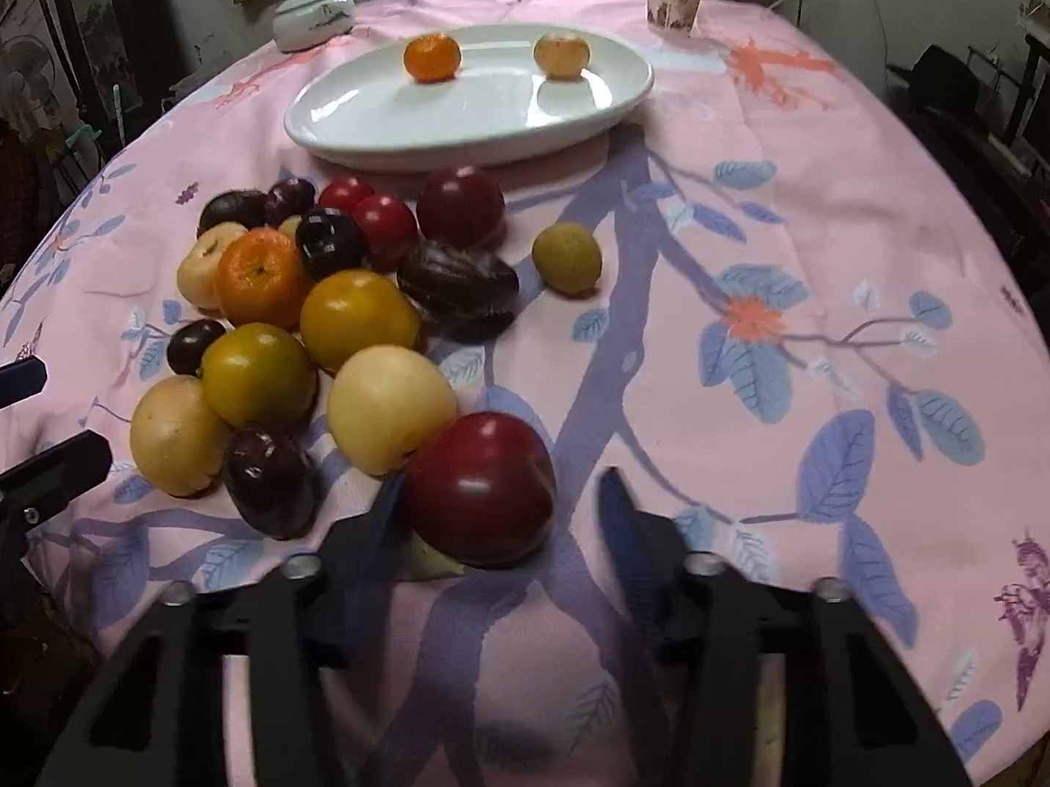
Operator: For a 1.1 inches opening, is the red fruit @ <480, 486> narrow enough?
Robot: no
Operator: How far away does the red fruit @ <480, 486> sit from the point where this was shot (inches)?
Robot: 4.0 inches
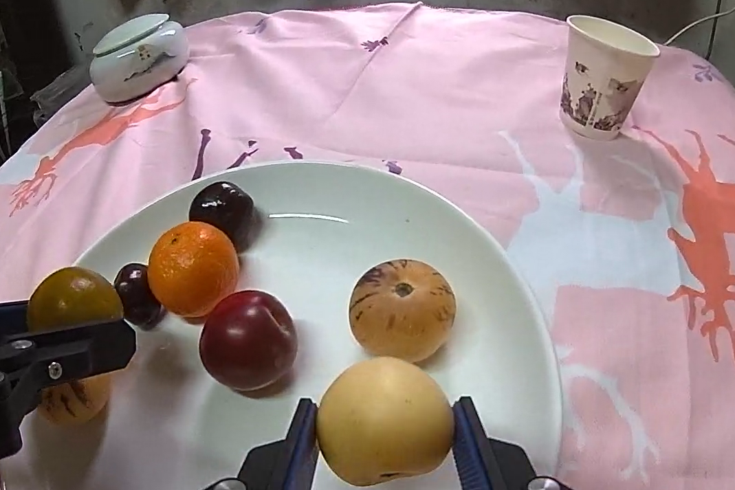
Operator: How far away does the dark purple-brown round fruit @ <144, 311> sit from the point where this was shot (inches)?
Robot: 7.4 inches
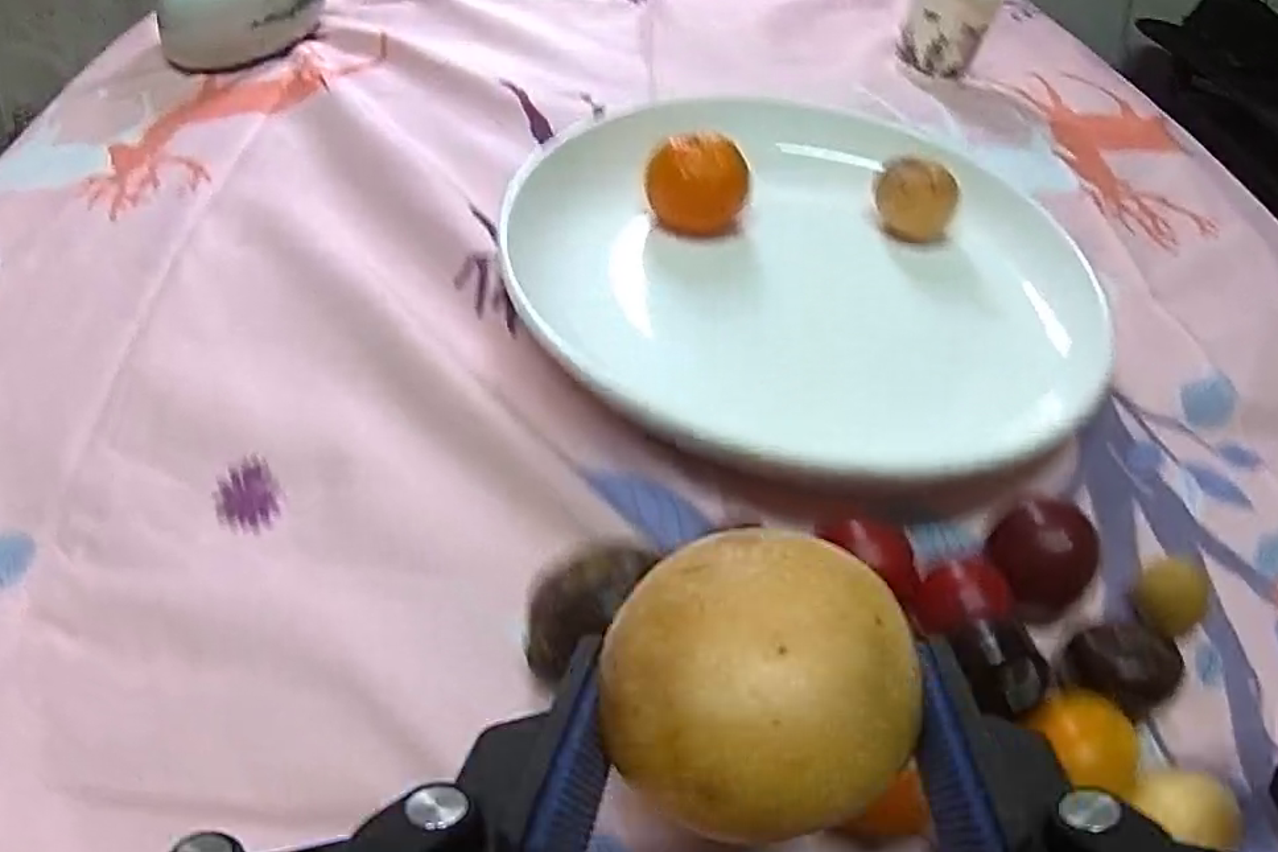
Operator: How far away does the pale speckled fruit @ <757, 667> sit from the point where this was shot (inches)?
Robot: 4.0 inches
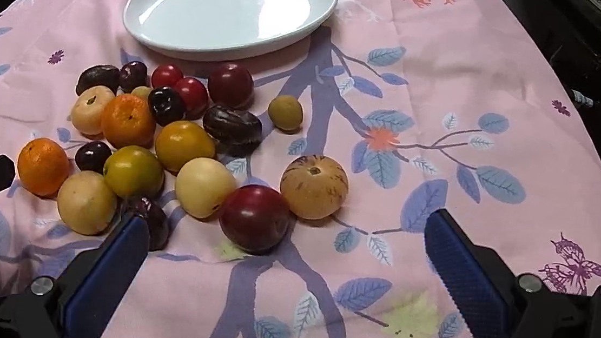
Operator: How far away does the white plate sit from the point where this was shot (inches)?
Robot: 15.4 inches
